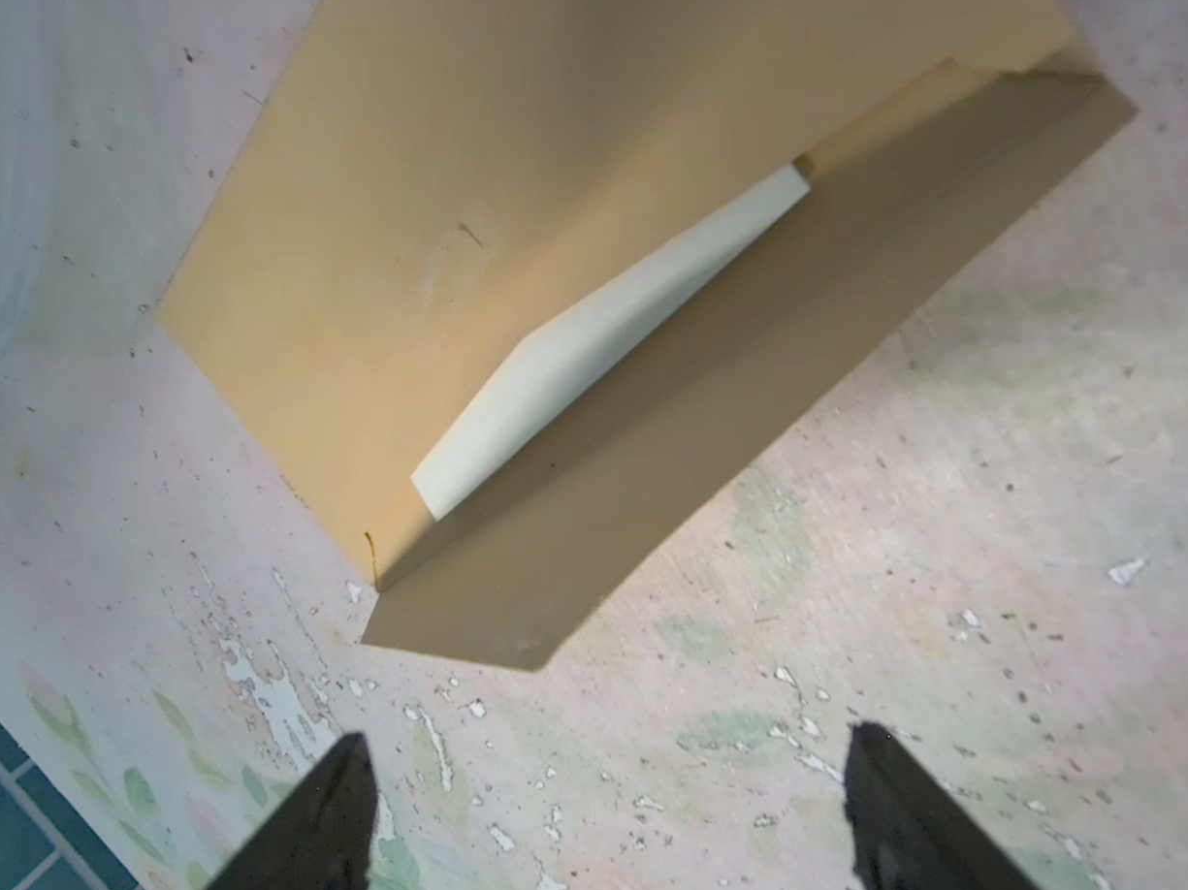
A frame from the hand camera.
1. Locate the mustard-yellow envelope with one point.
(564,80)
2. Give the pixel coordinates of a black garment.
I'd need a view that shows the black garment, and this one doesn't.
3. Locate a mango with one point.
The camera can't see the mango from here.
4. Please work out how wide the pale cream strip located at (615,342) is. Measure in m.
0.015 metres
